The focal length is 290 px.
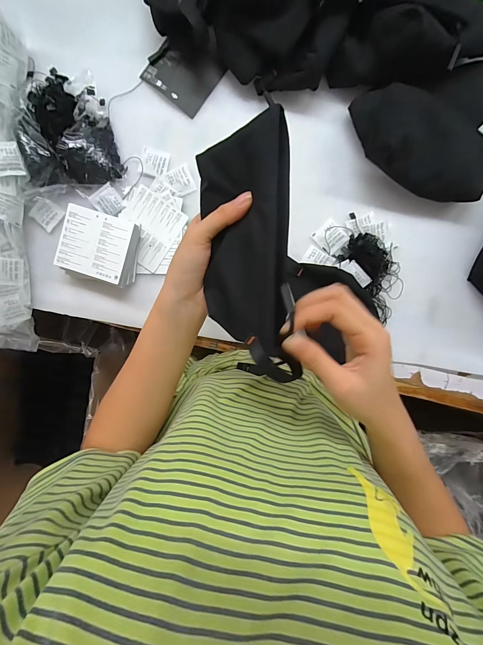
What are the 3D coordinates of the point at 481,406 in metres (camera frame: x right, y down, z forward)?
(0.376, 0.131, 0.449)

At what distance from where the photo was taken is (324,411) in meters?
0.324

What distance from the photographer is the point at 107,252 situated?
411 millimetres

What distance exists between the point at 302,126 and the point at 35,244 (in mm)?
444

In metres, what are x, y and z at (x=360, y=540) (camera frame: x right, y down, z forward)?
(0.081, 0.147, 0.194)

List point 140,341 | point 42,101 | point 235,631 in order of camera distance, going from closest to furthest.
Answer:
point 235,631 < point 140,341 < point 42,101

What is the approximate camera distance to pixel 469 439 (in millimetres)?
726

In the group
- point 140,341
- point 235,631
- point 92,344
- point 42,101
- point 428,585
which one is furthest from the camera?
point 92,344

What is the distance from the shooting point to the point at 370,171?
0.428 metres

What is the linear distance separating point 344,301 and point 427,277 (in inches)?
11.28

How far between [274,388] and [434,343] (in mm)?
278

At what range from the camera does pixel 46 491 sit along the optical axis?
24.2 centimetres

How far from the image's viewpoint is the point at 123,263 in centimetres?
40.9

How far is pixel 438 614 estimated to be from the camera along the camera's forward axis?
0.172 metres

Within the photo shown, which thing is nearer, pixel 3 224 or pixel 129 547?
pixel 129 547

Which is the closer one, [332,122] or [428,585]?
[428,585]

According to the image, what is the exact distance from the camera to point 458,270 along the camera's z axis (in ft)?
1.395

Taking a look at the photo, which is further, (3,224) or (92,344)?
(92,344)

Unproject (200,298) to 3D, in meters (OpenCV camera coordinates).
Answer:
(-0.040, -0.023, 0.281)

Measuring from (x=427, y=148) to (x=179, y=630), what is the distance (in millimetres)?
510

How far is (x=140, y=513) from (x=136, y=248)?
1.163 feet

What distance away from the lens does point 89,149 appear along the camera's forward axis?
1.337 ft

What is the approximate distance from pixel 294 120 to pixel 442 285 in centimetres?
32.8
